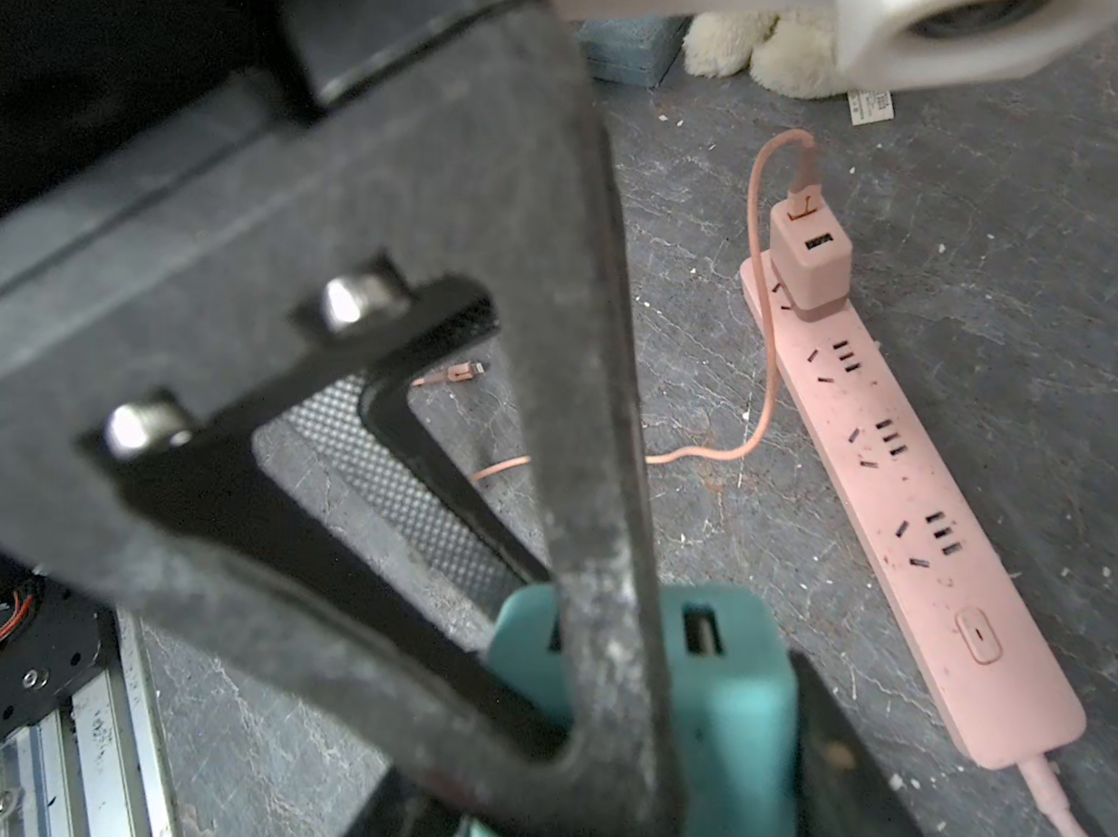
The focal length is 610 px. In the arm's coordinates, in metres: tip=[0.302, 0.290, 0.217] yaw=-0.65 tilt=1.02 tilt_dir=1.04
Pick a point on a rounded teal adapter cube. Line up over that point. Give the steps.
Rounded teal adapter cube: at (733, 680)
Spot straight below the gripper: (731, 713)
Gap right in the picture ≈ 0.015 m
Gap up in the picture ≈ -0.001 m
Picture right, in the arm's axes = (cos(yaw), sin(yaw)) = (cos(-0.65), sin(-0.65)) = (0.796, -0.605)
Picture up, in the arm's axes = (-sin(yaw), cos(yaw)) = (0.605, 0.796)
Move = gap right × picture right + gap up × picture up = 0.015 × (0.796, -0.605) + (-0.001) × (0.605, 0.796) = (0.011, -0.010) m
New position = tip + move = (0.302, 0.290) + (0.011, -0.010) = (0.313, 0.280) m
Distance to move = √(0.011² + (-0.010)²) = 0.015 m
Lined up already (within 0.02 m)? 0.015 < 0.02, so yes
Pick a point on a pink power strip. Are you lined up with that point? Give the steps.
Pink power strip: at (993, 673)
Spot straight below the gripper: (731, 713)
Gap right in the picture ≈ 0.102 m
Gap up in the picture ≈ 0.012 m
Picture right, in the arm's axes = (cos(yaw), sin(yaw)) = (cos(-0.65), sin(-0.65)) = (0.796, -0.605)
Picture up, in the arm's axes = (-sin(yaw), cos(yaw)) = (0.605, 0.796)
Move = gap right × picture right + gap up × picture up = 0.102 × (0.796, -0.605) + 0.012 × (0.605, 0.796) = (0.088, -0.052) m
New position = tip + move = (0.302, 0.290) + (0.088, -0.052) = (0.390, 0.238) m
Distance to move = √(0.088² + (-0.052)²) = 0.102 m
Lined up (within 0.02 m)? 0.102 ≥ 0.02, so no
